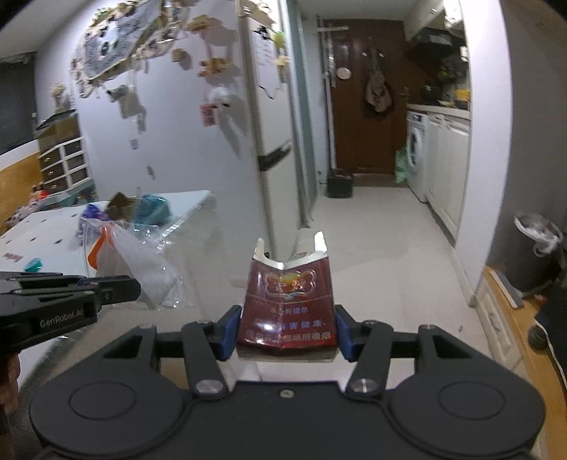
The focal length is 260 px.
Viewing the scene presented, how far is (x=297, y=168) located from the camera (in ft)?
5.554

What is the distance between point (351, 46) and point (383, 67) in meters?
0.432

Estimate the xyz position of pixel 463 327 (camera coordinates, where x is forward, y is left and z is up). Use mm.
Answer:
(992, -808, -384)

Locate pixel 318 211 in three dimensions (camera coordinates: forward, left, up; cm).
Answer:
(223.7, -24.1, 29.2)

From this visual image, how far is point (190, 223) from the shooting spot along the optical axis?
1.564 ft

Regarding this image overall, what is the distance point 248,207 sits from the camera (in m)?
1.186

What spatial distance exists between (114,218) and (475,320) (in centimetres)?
144.0

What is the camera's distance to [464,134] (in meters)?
1.156

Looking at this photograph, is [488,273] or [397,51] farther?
[397,51]

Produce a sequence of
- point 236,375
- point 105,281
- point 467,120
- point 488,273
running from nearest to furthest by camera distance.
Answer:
point 105,281 → point 236,375 → point 488,273 → point 467,120

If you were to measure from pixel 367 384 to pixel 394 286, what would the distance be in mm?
1386

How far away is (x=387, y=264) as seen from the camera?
4.908 feet

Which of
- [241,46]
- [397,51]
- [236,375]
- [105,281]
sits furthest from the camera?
[397,51]

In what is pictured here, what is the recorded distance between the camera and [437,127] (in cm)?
158.1

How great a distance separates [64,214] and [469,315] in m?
1.771

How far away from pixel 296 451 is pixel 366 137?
10.183 ft

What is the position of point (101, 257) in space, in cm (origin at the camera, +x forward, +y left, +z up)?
(19.5, 17.1, -1.1)

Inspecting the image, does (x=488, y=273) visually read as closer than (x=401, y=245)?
Yes

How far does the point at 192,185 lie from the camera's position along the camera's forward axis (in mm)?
1181

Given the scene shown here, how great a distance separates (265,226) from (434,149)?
148.5cm

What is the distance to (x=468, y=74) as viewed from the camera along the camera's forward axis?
1533mm

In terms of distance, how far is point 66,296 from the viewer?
0.105 meters

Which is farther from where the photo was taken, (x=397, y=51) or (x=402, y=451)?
(x=397, y=51)
